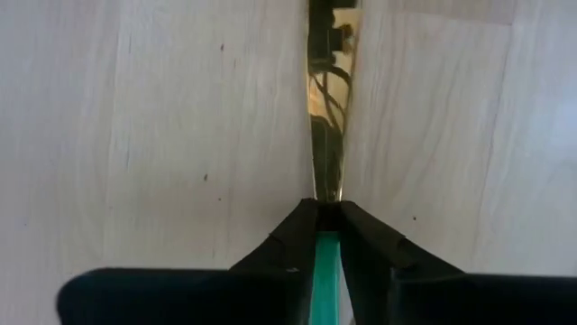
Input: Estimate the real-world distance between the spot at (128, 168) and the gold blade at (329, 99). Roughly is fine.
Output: 68 millimeters.
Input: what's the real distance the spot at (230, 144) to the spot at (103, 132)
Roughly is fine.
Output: 41 millimeters.
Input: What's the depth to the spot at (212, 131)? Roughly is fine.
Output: 93 millimeters.
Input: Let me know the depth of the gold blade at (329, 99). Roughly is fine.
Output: 91 millimeters.
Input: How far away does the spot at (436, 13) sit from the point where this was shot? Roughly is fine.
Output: 93 millimeters.
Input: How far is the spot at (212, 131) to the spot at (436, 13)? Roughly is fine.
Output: 81 millimeters.
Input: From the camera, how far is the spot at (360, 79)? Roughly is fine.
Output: 92 millimeters.
